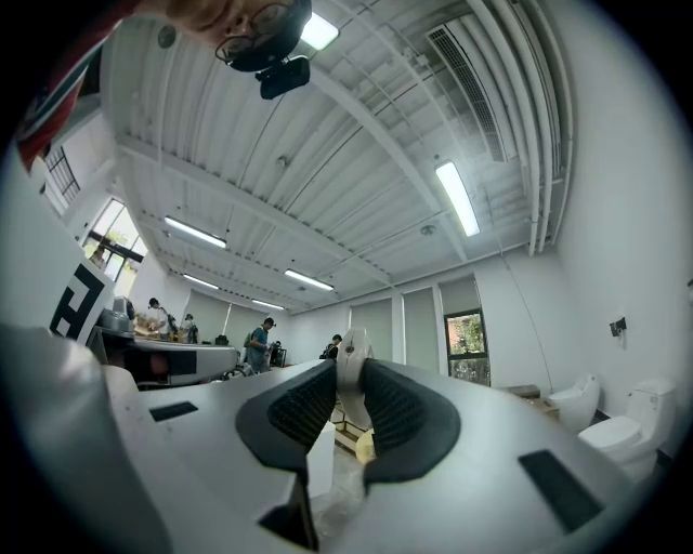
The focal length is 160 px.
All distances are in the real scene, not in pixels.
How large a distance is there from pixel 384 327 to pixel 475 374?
7.803 feet

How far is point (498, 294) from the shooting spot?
8.144ft

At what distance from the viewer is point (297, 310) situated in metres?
6.611

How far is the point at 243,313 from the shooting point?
5734 mm

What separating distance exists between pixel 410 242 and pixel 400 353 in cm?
250.7

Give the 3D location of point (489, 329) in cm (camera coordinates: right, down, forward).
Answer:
(255.5, 92.7, 244.3)

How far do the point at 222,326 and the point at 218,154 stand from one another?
6.142 metres

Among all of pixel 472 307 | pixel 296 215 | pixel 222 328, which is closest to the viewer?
pixel 296 215

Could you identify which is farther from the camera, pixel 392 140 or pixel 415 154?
pixel 415 154

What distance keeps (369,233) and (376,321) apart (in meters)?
2.597

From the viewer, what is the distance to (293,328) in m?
6.664

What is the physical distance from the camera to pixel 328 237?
2964mm

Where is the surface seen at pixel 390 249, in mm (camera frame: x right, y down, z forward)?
(759, -594, 3160)

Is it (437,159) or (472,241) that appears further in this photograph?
(472,241)

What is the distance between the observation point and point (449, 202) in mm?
2017

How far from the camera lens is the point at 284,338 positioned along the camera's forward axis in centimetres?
706.2

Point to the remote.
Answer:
[349, 381]

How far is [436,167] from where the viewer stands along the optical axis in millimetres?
1323
